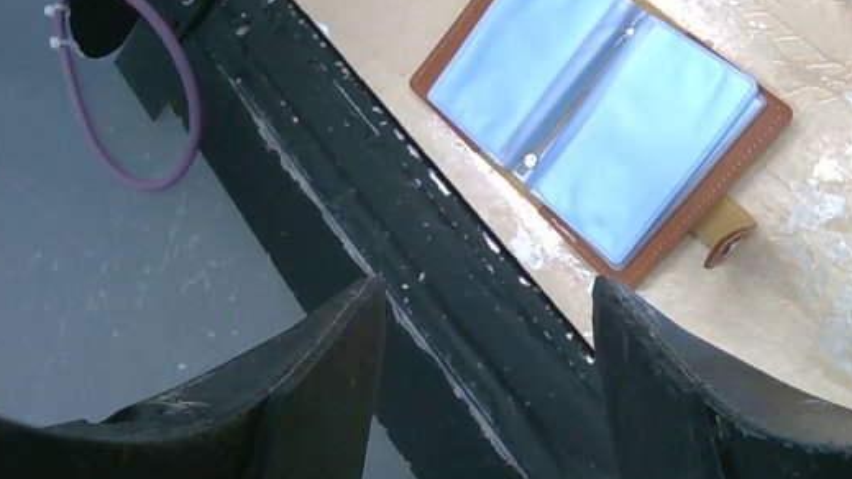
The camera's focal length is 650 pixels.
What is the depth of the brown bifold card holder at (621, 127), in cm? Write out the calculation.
Actual span: about 10.0 cm
Edge pixels: (539, 210), (677, 28)
Span in pixels = sqrt((677 - 539)^2 + (210 - 28)^2) = 228 px
Depth = focal length * actual span / span in pixels = 650 * 10.0 / 228 = 28.5 cm
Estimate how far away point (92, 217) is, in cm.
45.1
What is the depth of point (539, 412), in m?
0.298
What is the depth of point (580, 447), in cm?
28.9
